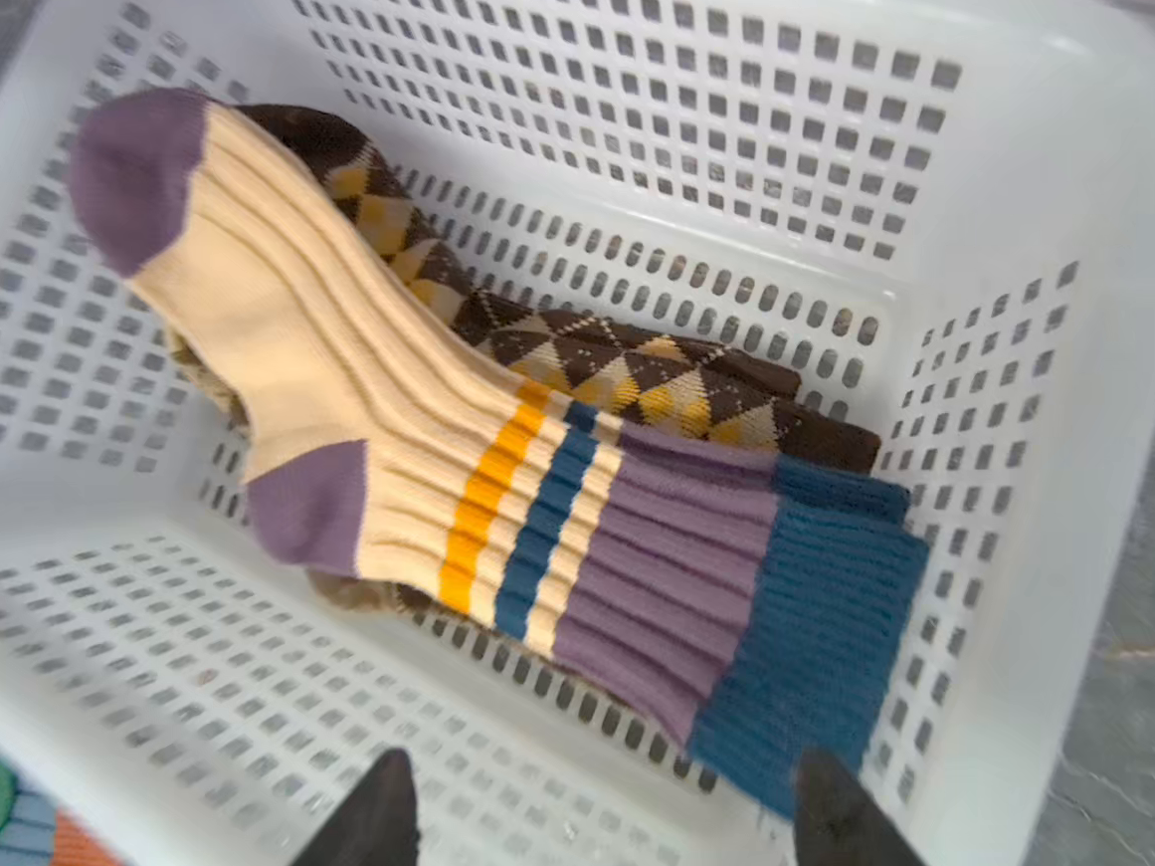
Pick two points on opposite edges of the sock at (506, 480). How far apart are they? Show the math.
Real span ~ 28.7 cm
Edges: (98, 244), (881, 697)
Span in the image = sqrt((881 - 98)**2 + (697 - 244)**2) = 905 px
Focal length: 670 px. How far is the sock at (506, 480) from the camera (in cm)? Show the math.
Distance = focal length * real span / span in the image = 670 * 28.7 / 905 = 21.2 cm
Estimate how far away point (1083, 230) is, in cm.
15.2
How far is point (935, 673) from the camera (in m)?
0.149
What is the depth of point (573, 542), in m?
0.215
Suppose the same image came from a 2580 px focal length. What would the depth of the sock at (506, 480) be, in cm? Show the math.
Distance = focal length * real span / span in the image = 2580 * 28.7 / 905 = 81.8 cm
